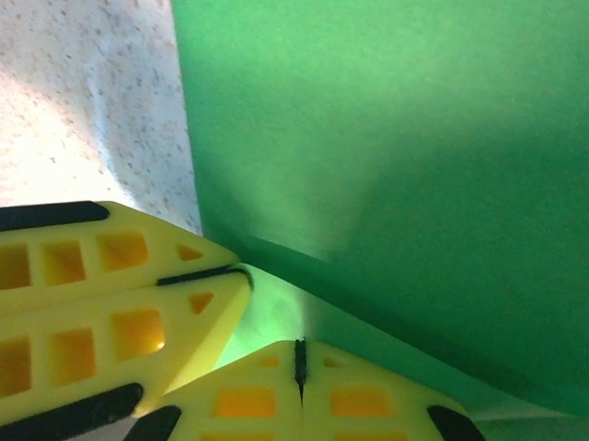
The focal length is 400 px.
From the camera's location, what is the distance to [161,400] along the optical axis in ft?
0.21

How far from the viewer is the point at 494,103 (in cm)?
5.2

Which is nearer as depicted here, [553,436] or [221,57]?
[553,436]

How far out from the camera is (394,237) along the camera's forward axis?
0.07 m

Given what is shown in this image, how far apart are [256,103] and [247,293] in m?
0.05

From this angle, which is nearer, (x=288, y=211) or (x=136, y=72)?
(x=288, y=211)

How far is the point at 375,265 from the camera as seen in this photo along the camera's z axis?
0.251 ft

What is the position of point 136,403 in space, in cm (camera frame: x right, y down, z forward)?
(-3.0, 3.4, 7.4)

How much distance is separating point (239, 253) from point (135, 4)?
71 mm

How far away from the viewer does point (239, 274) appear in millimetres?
98

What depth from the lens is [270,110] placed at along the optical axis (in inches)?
3.25

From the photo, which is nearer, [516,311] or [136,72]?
[516,311]

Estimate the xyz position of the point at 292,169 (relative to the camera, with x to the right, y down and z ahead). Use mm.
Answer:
(0, -11, 84)

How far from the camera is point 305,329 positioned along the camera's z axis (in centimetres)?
9.5

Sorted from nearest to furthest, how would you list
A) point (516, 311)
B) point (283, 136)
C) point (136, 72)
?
point (516, 311), point (283, 136), point (136, 72)

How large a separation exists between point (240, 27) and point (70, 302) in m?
0.07

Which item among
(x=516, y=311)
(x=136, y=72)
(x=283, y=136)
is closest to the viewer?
(x=516, y=311)

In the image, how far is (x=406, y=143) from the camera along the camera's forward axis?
0.06m

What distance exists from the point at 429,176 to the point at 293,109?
31mm

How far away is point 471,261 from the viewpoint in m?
0.06

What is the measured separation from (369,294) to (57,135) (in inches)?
6.91

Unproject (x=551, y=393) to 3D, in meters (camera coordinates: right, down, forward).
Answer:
(0.040, 0.027, 0.061)

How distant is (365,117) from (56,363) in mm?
73
